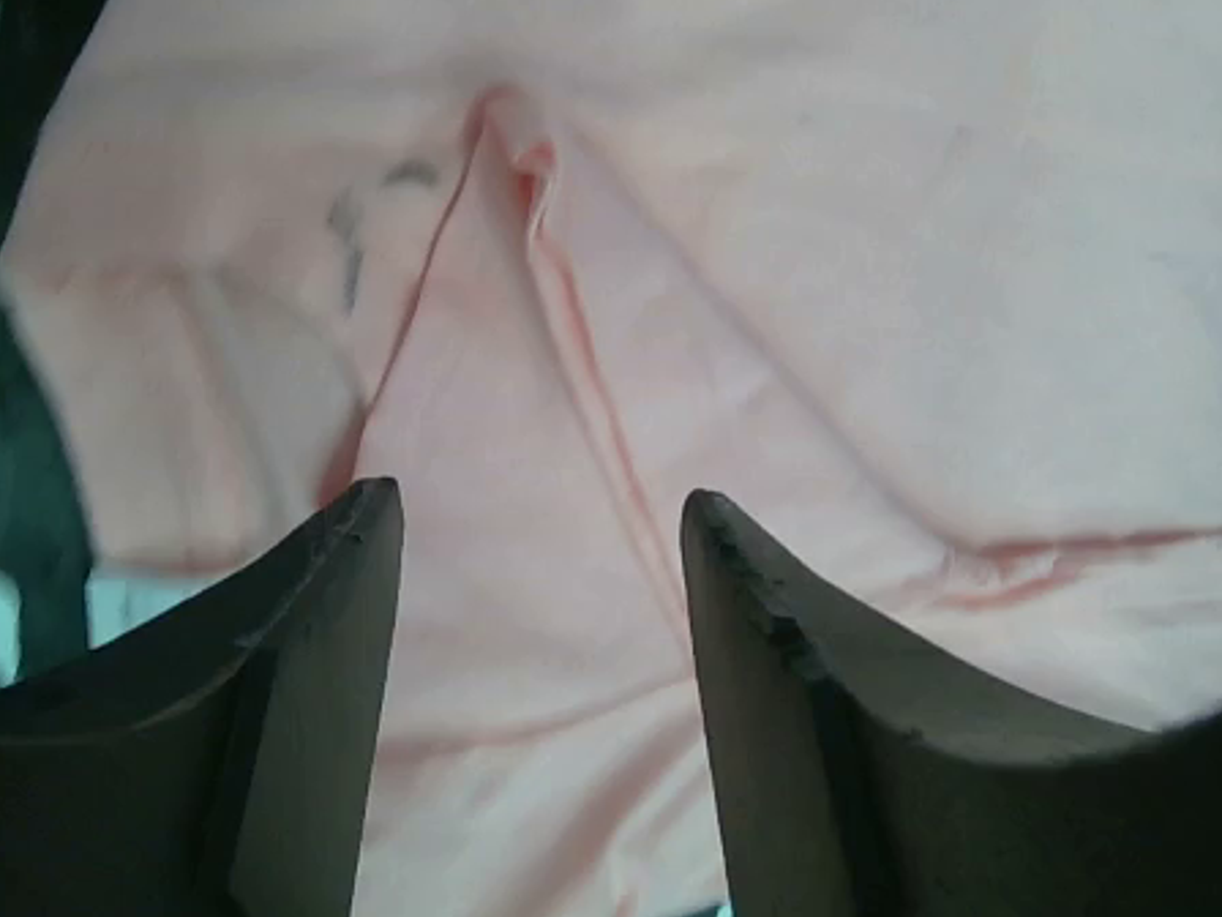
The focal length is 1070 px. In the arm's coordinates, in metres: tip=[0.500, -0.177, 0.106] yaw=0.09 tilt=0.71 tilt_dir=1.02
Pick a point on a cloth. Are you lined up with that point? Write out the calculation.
Cloth: at (936, 195)
Going straight down, the gripper lands at: (359, 347)
Error right in the picture ≈ 0.155 m
Error up in the picture ≈ 0.023 m
Picture right, in the arm's axes = (cos(yaw), sin(yaw)) = (cos(0.09), sin(0.09)) = (0.996, 0.090)
Picture up, in the arm's axes = (-sin(yaw), cos(yaw)) = (-0.090, 0.996)
Move = error right × picture right + error up × picture up = 0.155 × (0.996, 0.090) + 0.023 × (-0.090, 0.996) = (0.152, 0.037) m
Goal = tip + move = (0.500, -0.177) + (0.152, 0.037) = (0.652, -0.140) m
Length of the move = √(0.152² + 0.037²) = 0.156 m
Lined up (within 0.02 m)? 0.156 ≥ 0.02, so no
